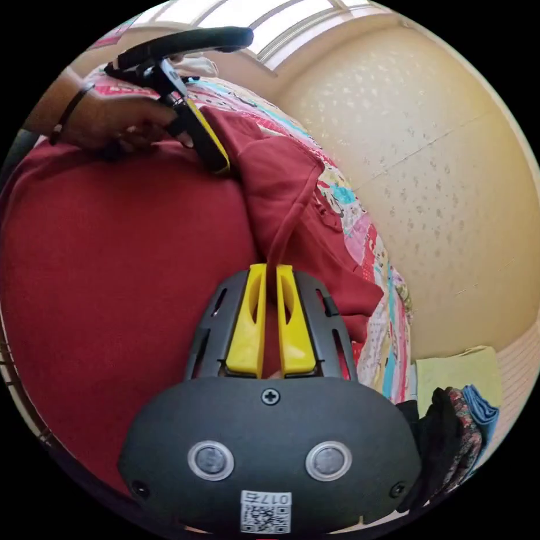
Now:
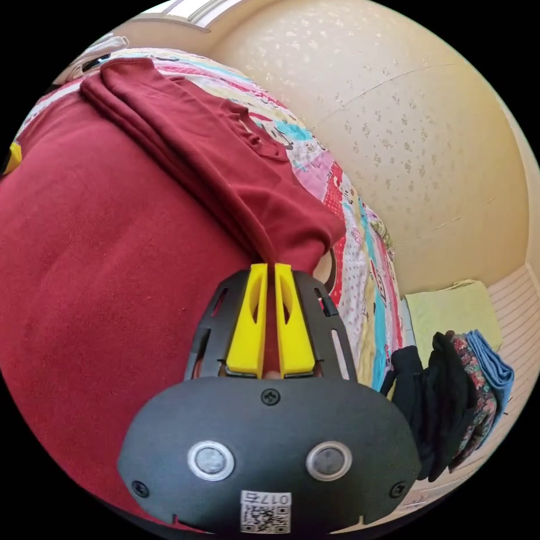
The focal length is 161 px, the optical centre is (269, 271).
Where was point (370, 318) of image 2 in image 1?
[382, 369]
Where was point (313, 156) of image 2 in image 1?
[355, 219]
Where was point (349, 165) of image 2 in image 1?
[384, 228]
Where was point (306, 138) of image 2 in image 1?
[351, 200]
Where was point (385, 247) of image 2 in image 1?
[404, 310]
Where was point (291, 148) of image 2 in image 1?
[342, 216]
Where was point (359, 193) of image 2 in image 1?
[389, 256]
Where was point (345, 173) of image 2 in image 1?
[379, 235]
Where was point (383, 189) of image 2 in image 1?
[412, 254]
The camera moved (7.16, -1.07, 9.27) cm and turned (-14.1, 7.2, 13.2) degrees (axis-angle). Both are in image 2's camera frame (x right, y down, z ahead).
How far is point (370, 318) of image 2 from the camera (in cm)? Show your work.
Same point in image 1: (382, 369)
Lens distortion: too large to triangulate
Depth by eye ~ 39.3 cm
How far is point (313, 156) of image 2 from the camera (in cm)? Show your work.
Same point in image 1: (355, 219)
Lens distortion: too large to triangulate
Depth by eye ~ 70.0 cm
